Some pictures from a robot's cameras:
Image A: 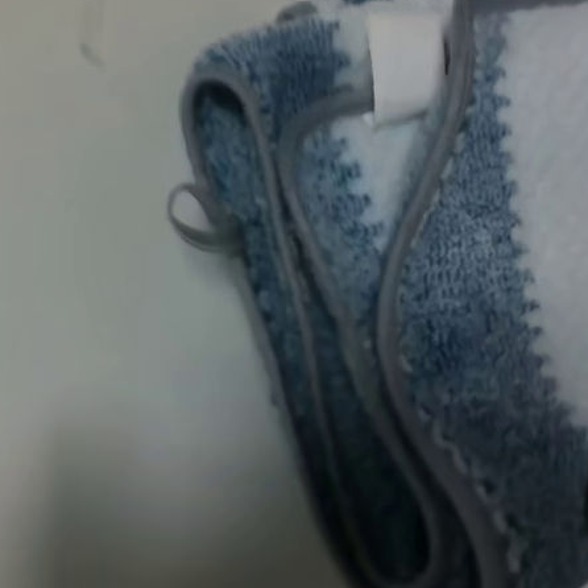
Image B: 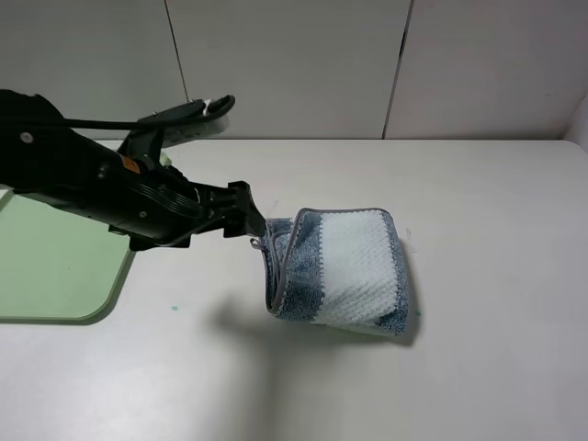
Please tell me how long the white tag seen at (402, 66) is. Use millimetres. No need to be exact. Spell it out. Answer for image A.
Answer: thirty-two millimetres
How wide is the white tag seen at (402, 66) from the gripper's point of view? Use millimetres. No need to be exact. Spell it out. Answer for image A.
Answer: twenty millimetres
